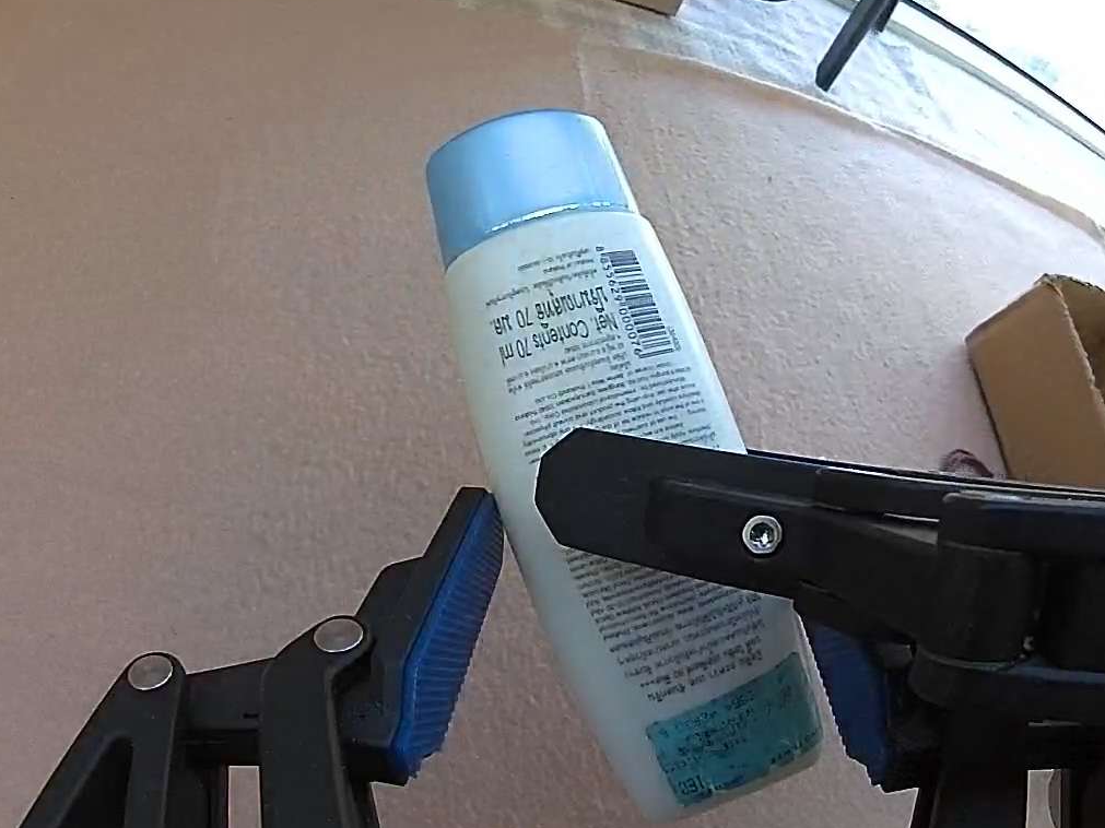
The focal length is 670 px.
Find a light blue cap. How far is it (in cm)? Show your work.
Pixel: (516, 166)
Endpoints: (430, 204), (614, 150)
Size in pixels = sqrt((614 - 430)^2 + (204 - 150)^2) = 192 px
Real size ≈ 4.0 cm
Distance = focal length * real size / size in pixels = 670 * 4.0 / 192 = 14.0 cm
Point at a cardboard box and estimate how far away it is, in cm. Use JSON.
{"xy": [1074, 368], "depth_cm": 27.5}
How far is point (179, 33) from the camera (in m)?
0.21
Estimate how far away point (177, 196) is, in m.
0.18
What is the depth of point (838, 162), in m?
0.37
